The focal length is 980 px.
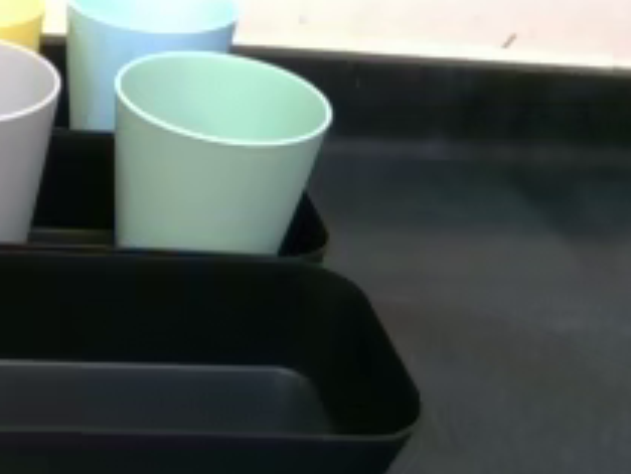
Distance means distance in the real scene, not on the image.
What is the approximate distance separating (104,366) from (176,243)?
0.165 feet

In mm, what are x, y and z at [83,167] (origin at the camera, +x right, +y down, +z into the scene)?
(-95, -29, 394)

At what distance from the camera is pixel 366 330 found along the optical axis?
328mm

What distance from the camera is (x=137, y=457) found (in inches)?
10.34

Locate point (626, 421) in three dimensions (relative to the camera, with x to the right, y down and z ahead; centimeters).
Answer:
(10.7, 6.7, 38.6)

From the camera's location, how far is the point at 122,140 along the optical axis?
1.091ft

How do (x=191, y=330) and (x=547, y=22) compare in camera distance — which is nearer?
(x=191, y=330)

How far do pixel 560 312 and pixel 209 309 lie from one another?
17.1 centimetres

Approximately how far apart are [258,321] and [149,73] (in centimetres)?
9.8

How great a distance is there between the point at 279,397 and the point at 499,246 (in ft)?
0.570

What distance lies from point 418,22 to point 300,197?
202mm

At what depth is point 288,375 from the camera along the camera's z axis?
1.156 feet

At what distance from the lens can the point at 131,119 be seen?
1.053 feet

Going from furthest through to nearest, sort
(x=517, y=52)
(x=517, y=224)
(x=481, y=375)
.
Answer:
(x=517, y=52), (x=517, y=224), (x=481, y=375)

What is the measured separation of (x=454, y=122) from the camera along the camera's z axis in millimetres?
545

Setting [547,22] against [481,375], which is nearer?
[481,375]

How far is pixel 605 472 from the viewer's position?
35.7 centimetres

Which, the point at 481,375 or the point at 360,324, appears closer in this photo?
the point at 360,324

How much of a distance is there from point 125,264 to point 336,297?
0.072m

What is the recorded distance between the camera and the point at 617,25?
561mm

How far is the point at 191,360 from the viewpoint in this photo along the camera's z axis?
34.6 cm

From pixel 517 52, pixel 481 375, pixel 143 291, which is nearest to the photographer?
pixel 143 291

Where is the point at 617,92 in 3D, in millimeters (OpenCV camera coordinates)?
(150, -74, 566)
